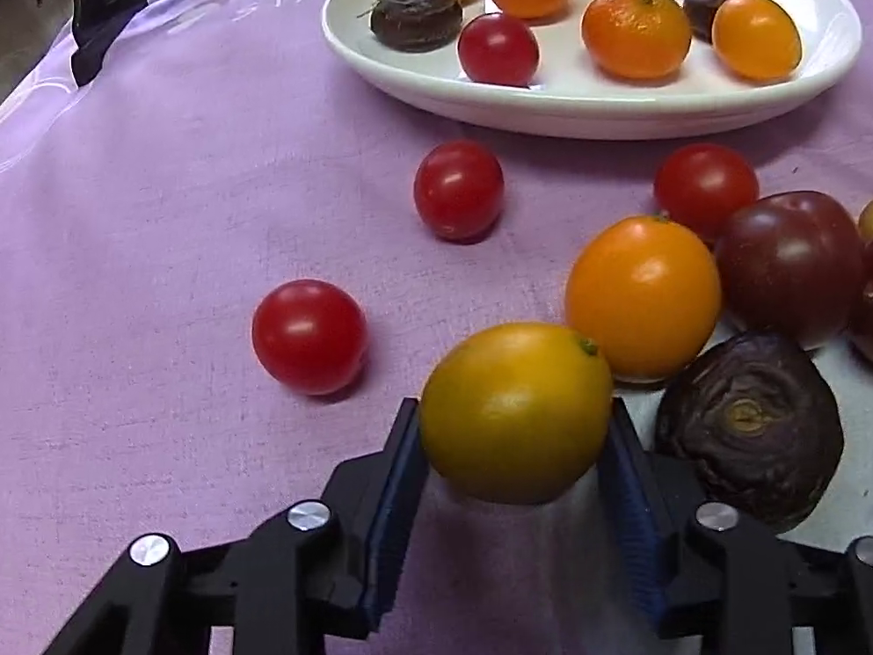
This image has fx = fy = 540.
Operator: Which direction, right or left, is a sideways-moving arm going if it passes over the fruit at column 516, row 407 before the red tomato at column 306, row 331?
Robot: left
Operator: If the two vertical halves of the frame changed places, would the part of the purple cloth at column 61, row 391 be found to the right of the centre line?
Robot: yes
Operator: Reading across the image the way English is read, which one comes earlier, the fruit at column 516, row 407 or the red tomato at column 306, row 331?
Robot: the red tomato
